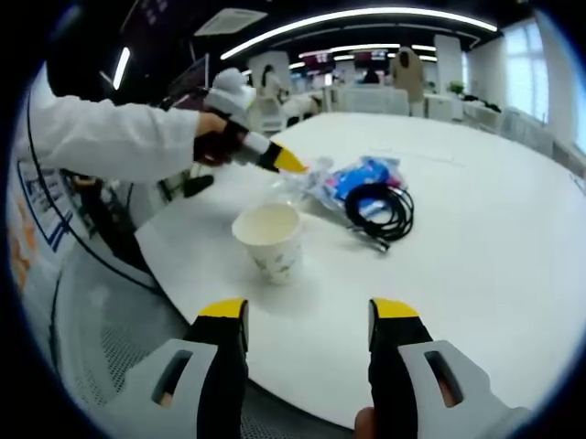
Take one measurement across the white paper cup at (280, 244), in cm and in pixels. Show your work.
Real span ~ 8.9 cm
Endpoints: (255, 207), (298, 271)
Span in the image = sqrt((298 - 255)**2 + (271 - 207)**2) = 77 px
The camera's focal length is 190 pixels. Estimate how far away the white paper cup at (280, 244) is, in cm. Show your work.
Distance = focal length * real span / span in the image = 190 * 8.9 / 77 = 22.0 cm
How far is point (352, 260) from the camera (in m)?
0.237
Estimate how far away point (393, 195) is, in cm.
29.7
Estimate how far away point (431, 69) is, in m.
3.246
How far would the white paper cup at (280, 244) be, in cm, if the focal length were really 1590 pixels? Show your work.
Distance = focal length * real span / span in the image = 1590 * 8.9 / 77 = 183.8 cm
